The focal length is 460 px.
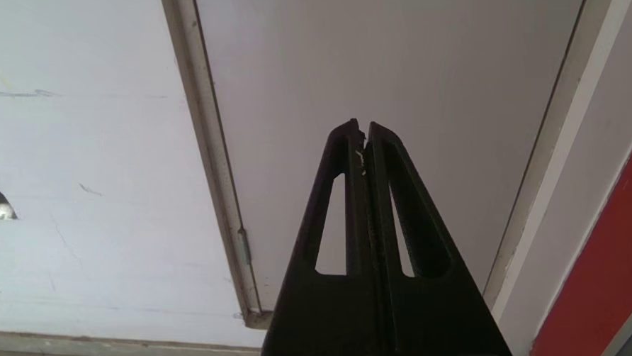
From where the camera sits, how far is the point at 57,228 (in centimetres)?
91.0

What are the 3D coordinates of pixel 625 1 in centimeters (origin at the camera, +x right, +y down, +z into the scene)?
(37.6, -21.5, 53.7)

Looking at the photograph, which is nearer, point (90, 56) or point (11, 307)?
point (90, 56)

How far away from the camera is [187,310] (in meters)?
1.081

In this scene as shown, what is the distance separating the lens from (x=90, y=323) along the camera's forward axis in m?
1.160

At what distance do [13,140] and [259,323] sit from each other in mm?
650

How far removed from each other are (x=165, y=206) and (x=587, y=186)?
71.8 centimetres

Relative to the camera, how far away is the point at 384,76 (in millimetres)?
662

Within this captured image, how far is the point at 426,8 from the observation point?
589 millimetres

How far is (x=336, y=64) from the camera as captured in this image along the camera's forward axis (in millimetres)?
656

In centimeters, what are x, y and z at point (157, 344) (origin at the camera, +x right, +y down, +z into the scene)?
(-40.6, 42.3, 119.3)

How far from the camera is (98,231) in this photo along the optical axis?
907 mm

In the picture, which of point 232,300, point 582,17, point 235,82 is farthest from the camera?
point 232,300

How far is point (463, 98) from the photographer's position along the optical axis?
67.7 cm

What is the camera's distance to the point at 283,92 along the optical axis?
2.281 ft

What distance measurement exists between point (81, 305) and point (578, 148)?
1093 mm

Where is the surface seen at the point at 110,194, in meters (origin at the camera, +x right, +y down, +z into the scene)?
(-0.371, 0.028, 0.831)

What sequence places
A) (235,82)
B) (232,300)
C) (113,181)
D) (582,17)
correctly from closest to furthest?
(582,17)
(235,82)
(113,181)
(232,300)

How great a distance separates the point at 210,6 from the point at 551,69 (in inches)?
19.04

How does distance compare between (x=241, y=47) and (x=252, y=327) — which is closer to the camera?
(x=241, y=47)

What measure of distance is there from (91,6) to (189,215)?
398 mm

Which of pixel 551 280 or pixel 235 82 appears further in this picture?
pixel 551 280

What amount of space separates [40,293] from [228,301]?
44.7 centimetres
